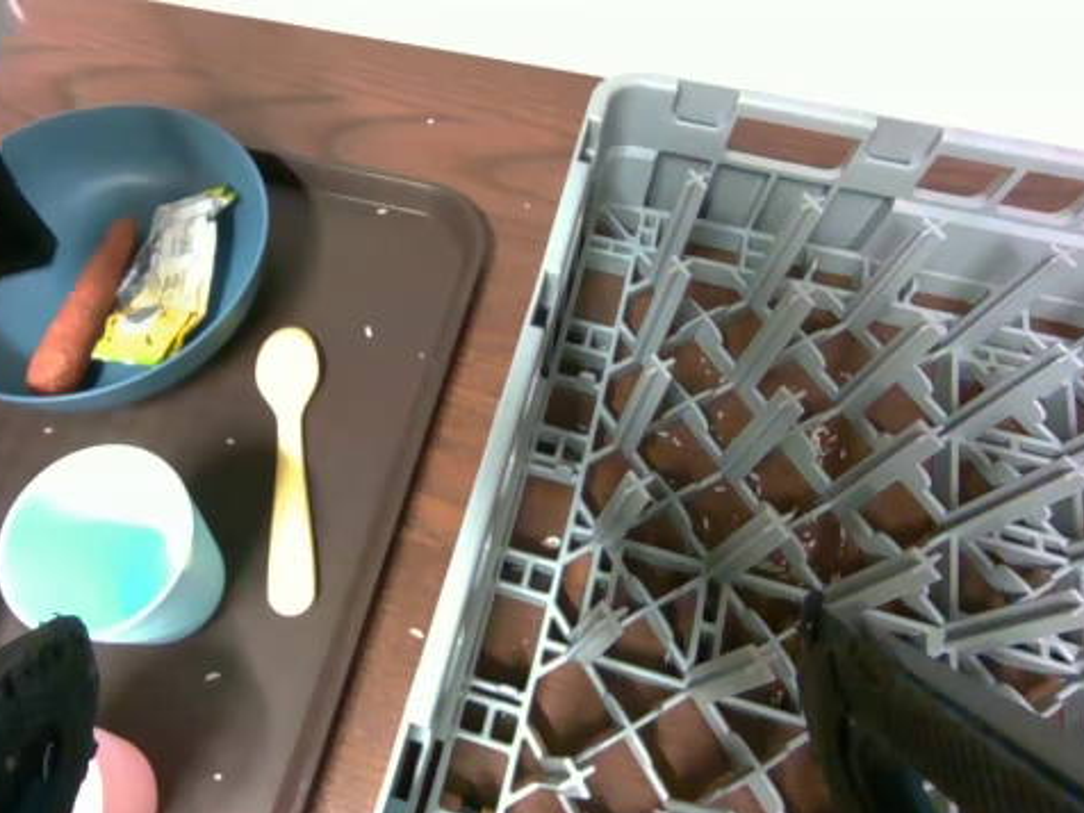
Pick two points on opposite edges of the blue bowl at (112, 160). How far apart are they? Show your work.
Real size ≈ 19.4 cm
Edge pixels: (11, 401), (198, 116)
Apparent size = √((198 − 11)² + (401 − 116)²) = 341 px
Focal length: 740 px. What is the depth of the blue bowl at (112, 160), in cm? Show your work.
Distance from the camera = focal length × real size / apparent size = 740 × 19.4 / 341 = 42.1 cm
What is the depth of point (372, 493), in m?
0.377
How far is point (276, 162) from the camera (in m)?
0.471
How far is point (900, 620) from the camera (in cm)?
33.1
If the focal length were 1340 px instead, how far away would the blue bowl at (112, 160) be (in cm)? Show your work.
Distance from the camera = focal length × real size / apparent size = 1340 × 19.4 / 341 = 76.2 cm
